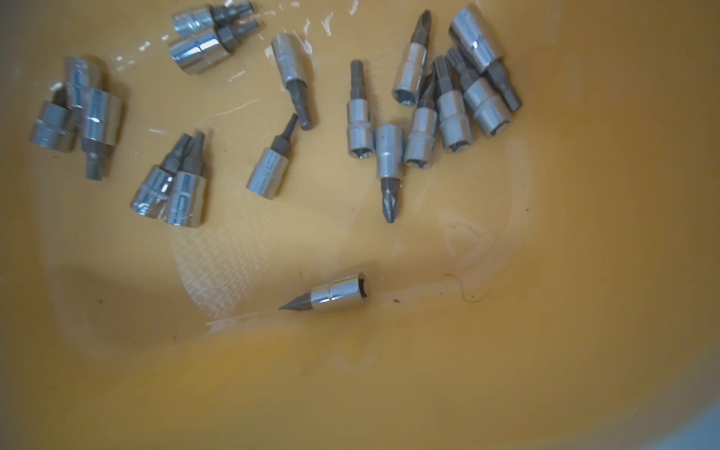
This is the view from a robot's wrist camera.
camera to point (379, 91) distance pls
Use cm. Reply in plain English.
Point (379, 91) sits 10.8 cm from the camera.
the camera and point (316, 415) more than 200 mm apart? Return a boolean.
false
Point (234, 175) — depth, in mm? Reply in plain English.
From the viewpoint of this photo, point (234, 175) is 118 mm away.
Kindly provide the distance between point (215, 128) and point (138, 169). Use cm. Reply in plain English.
Straight-line distance, point (215, 128) to point (138, 169): 4.5 cm.
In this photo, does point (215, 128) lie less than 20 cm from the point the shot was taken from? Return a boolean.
true
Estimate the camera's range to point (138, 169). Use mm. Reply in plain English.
The estimated depth of point (138, 169) from the camera is 124 mm.
